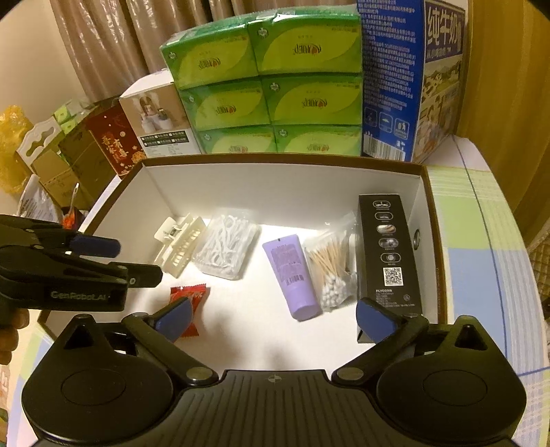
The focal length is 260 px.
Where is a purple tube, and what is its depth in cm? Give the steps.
Pixel: (285, 253)
Opposite edges: (279, 283), (309, 273)
Apparent span = sqrt((309 - 279)^2 + (283 - 273)^2) = 32 px
Real span ≈ 3.3 cm
Distance = focal length * real span / apparent span = 260 * 3.3 / 32 = 26.8 cm
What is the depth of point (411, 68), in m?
0.226
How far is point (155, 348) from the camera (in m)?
0.067
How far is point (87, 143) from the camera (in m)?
0.873
